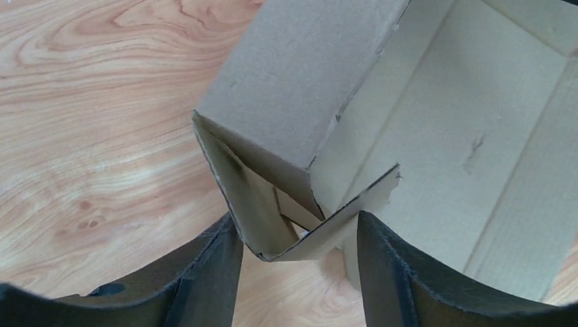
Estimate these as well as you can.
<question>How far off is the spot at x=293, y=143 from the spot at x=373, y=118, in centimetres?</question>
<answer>Roughly 13.9 centimetres</answer>
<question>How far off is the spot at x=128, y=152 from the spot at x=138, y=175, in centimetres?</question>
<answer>Roughly 1.4 centimetres</answer>
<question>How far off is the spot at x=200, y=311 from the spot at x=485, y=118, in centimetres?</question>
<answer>Roughly 22.3 centimetres</answer>
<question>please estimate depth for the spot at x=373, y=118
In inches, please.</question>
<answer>Roughly 9.4 inches</answer>
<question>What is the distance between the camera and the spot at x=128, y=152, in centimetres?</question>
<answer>Roughly 21.8 centimetres</answer>
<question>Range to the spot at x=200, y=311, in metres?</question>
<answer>Roughly 0.086 metres</answer>
